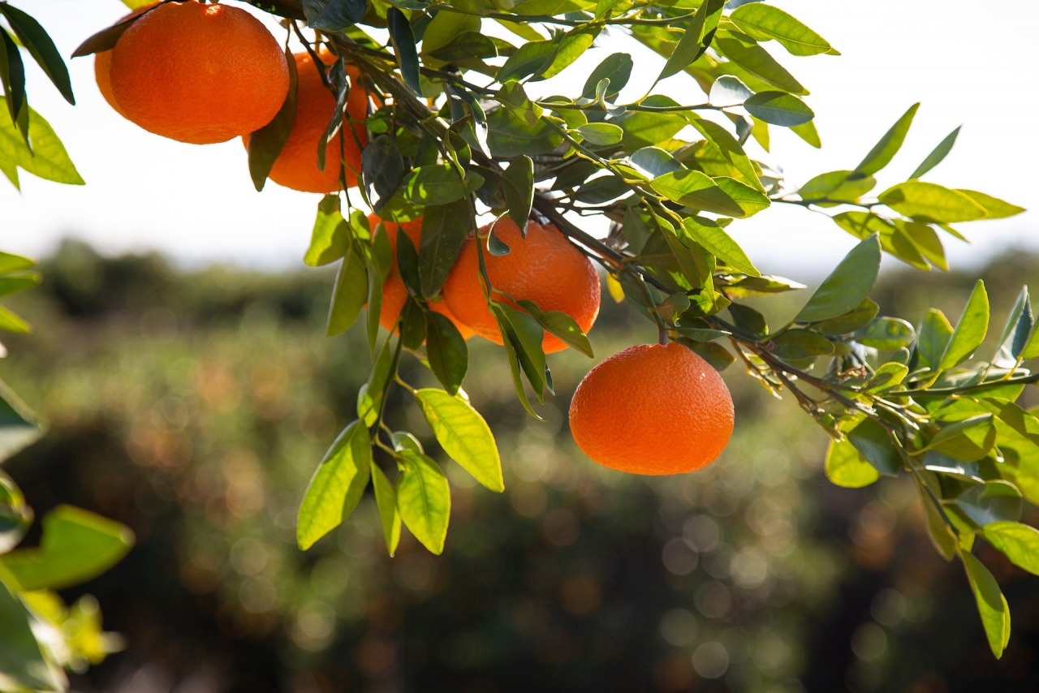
Prompt: Estimate the distance between the camera and the surface at (519, 178).
a. 43.9 centimetres
b. 30.5 centimetres
Response: a.

Prompt: How far does the green leaf seen at (273, 133) lie from the point of view of this shot?
a. 102.8 centimetres
b. 205.9 centimetres
c. 51.3 centimetres
d. 412.7 centimetres
Response: c.

Prompt: I want to know how far the orange seen at (652, 411) is from the camera.
a. 48.1 centimetres
b. 26.0 centimetres
Response: a.

Prompt: Need depth of the surface at (398, 101) from the camera.
a. 26.6 centimetres
b. 164.3 centimetres
c. 48.9 centimetres
d. 89.6 centimetres
Response: c.

Prompt: Estimate depth: the dark green leaf seen at (336, 485).
a. 75.8 centimetres
b. 51.5 centimetres
c. 35.1 centimetres
Response: b.

Prompt: I want to know how far the surface at (462, 286) is from the camera.
a. 12.7 centimetres
b. 49.6 centimetres
c. 25.1 centimetres
d. 6.4 centimetres
Response: b.

Prompt: Please report the distance between the lens and the surface at (148, 35).
a. 69.7 centimetres
b. 46.6 centimetres
Response: b.

Prompt: Checking: how far is the dark green leaf seen at (336, 485) from the green leaf seen at (273, 133)?
a. 15.2 centimetres
b. 10.0 centimetres
c. 23.2 centimetres
Response: a.

